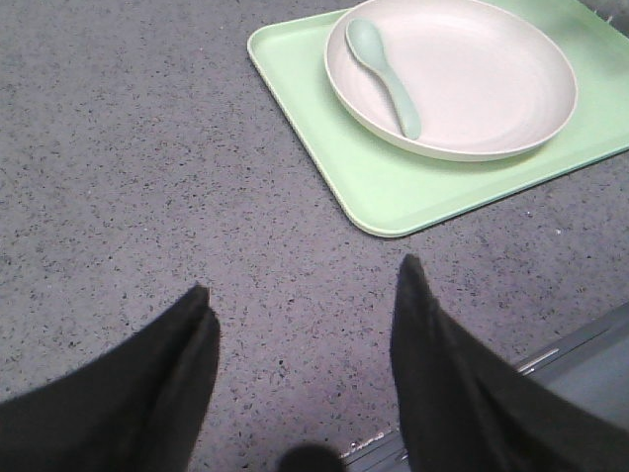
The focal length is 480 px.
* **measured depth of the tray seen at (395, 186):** 0.382 meters
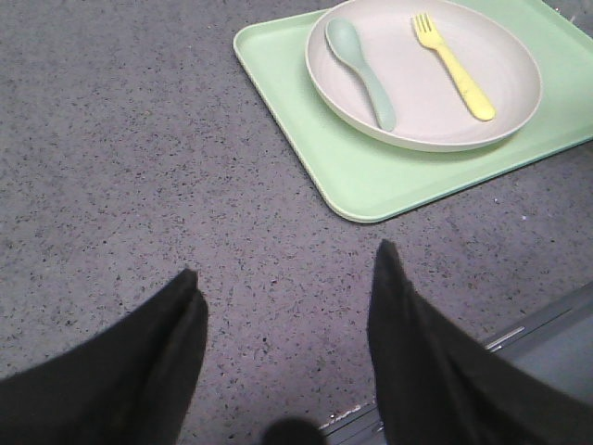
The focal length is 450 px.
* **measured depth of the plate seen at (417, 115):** 0.427 meters
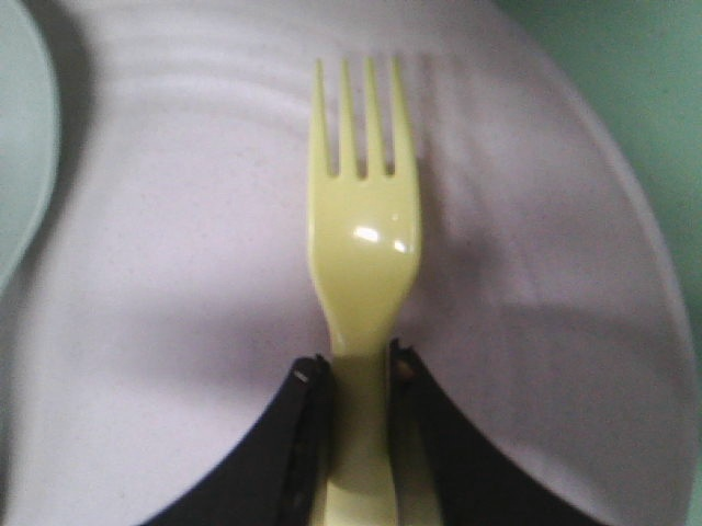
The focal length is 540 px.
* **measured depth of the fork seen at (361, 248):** 0.113 meters
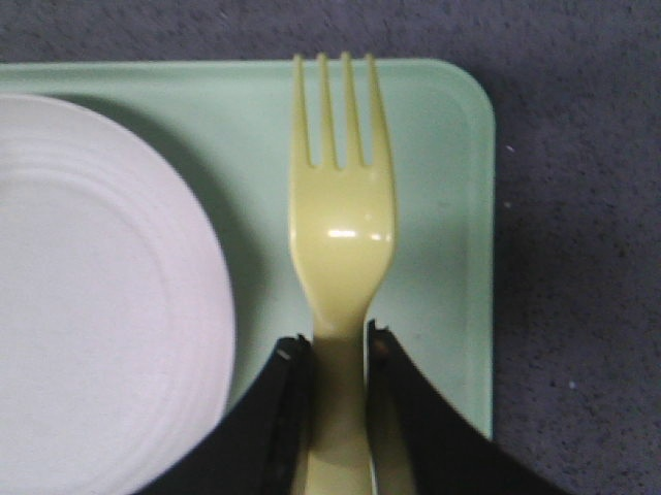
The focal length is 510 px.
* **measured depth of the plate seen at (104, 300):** 0.247 meters
